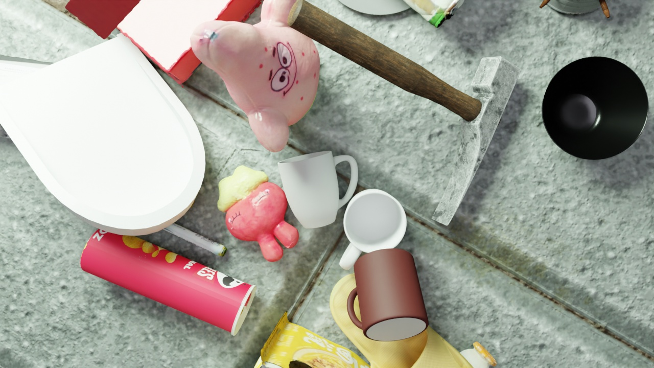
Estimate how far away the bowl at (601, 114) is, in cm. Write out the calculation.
Opposite edges: (541, 108), (648, 108)
True span ≈ 13.4 cm
Span in the image = 648 − 541 = 107 px
Focal length ≈ 470 px
Depth = focal length × true span / span in the image = 470 × 13.4 / 107 = 58.9 cm
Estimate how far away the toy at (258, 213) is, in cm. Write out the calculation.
Opposite edges: (223, 178), (292, 247)
True span ≈ 13.1 cm
Span in the image = √((292 − 223)² + (247 − 178)²) = 98 px
Depth = focal length × true span / span in the image = 470 × 13.1 / 98 = 62.8 cm
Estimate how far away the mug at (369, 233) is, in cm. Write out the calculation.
Opposite edges: (353, 197), (352, 267)
True span ≈ 8.9 cm
Span in the image = √((353 − 352)² + (267 − 197)²) = 70 px
Depth = focal length × true span / span in the image = 470 × 8.9 / 70 = 59.8 cm
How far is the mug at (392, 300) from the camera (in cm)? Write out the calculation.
Opposite edges: (387, 248), (387, 341)
True span ≈ 10.8 cm
Span in the image = 341 − 248 = 93 px
Depth = focal length × true span / span in the image = 470 × 10.8 / 93 = 54.6 cm
